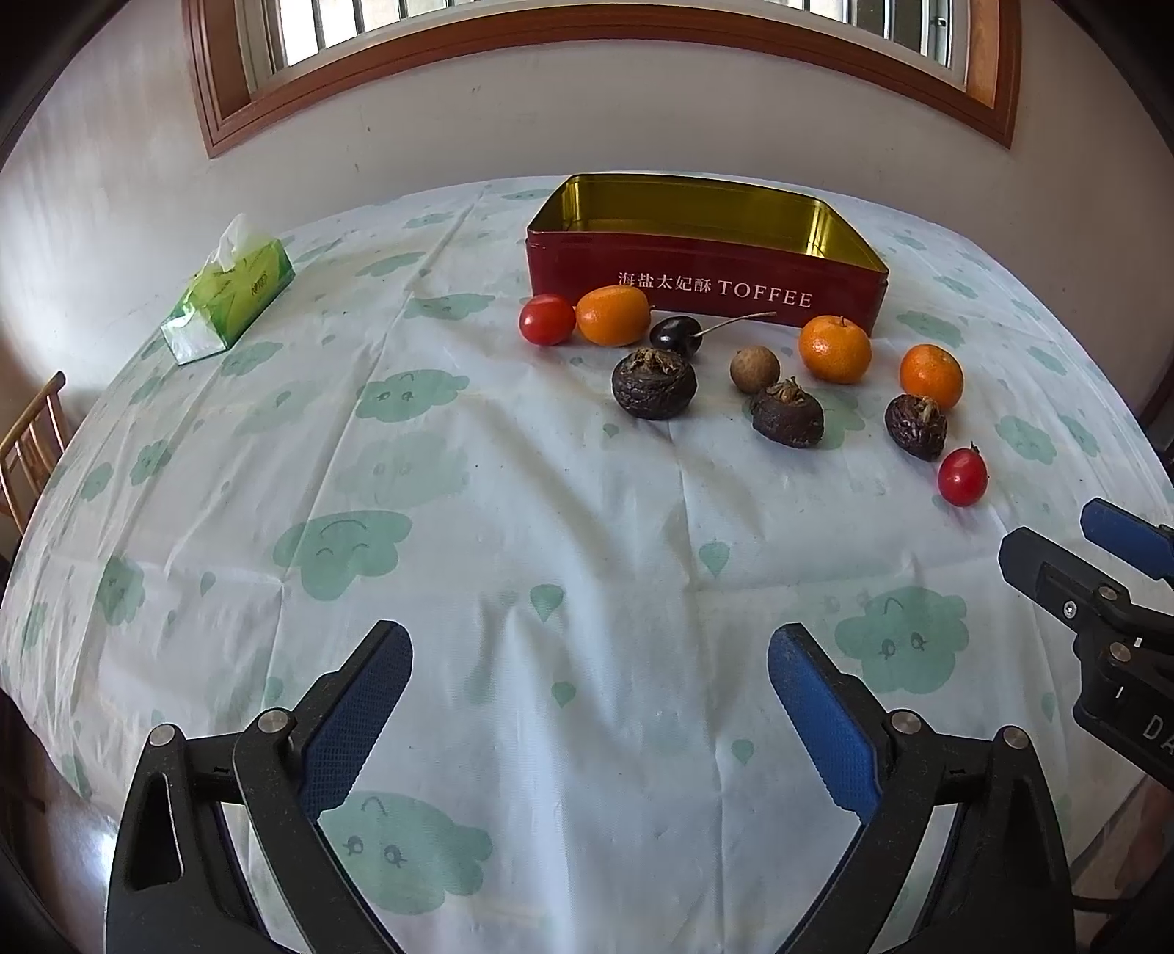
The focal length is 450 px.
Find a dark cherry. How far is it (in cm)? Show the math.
Position in the image: (679, 332)
Opposite edges: (654, 325), (701, 343)
Size in the image = sqrt((701 - 654)**2 + (343 - 325)**2) = 50 px
Real size ~ 2.6 cm
Distance = focal length * real size / size in the image = 450 * 2.6 / 50 = 23.4 cm
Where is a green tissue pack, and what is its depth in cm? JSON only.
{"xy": [246, 273], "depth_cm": 30.3}
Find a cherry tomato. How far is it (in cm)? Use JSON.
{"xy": [548, 316], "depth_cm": 22.8}
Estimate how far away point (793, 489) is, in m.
0.18
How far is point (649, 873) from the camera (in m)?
0.10
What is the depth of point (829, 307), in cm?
23.7
